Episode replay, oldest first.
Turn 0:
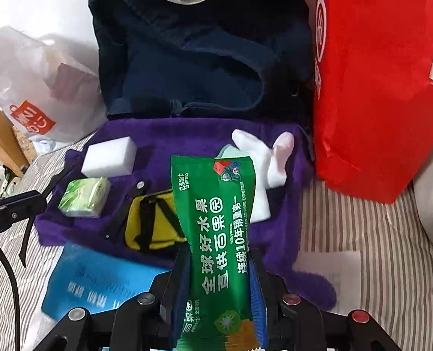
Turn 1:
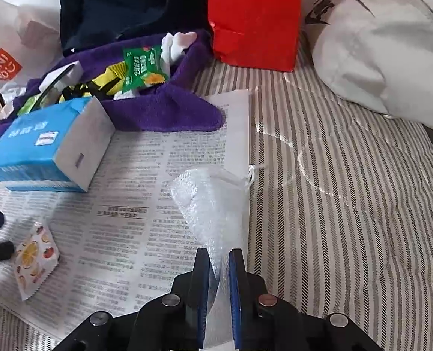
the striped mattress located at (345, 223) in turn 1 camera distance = 155mm
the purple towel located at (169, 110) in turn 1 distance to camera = 216mm
